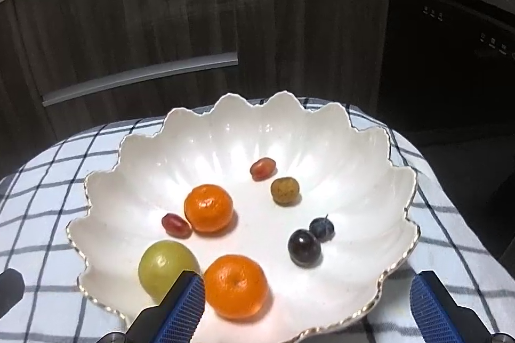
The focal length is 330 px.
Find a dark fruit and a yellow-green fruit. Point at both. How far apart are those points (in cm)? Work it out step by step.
Dark fruit: at (304, 248), depth ≈ 25.4 cm
Yellow-green fruit: at (165, 260), depth ≈ 21.3 cm
Offset in the image plane ≈ 9.8 cm
Depth offset = 25.4 - 21.3 = 4.1 cm
Distance = √(offset in the image plane² + depth offset²) = √(9.8² + 4.1²) = 10.6 cm
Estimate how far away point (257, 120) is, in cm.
35.7
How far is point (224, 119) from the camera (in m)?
0.354
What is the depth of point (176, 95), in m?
0.823
